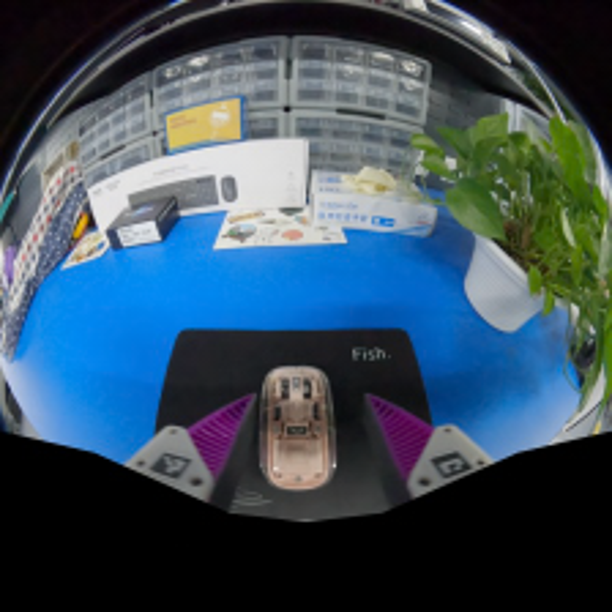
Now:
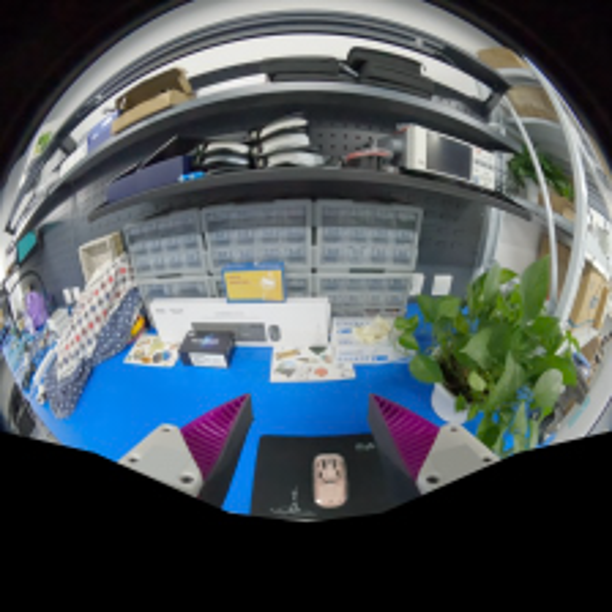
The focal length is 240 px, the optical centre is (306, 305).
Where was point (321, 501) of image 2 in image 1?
[277, 476]
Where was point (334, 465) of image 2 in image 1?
[307, 392]
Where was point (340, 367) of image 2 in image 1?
[322, 229]
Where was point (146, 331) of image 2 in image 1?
[89, 231]
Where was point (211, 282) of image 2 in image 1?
[155, 142]
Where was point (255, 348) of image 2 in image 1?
[203, 215]
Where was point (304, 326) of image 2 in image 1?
[271, 176]
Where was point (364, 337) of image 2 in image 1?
[360, 185]
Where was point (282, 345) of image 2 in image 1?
[240, 207]
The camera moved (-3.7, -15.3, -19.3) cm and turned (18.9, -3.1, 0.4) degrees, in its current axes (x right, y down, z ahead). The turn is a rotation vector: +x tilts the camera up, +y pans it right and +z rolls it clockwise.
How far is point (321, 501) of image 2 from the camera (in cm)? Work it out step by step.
Match in image 1: (277, 476)
Lens distortion: too large to triangulate
Depth by eye ≈ 28.7 cm
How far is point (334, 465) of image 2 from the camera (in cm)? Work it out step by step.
Match in image 1: (307, 392)
Lens distortion: too large to triangulate
Depth by eye ≈ 35.6 cm
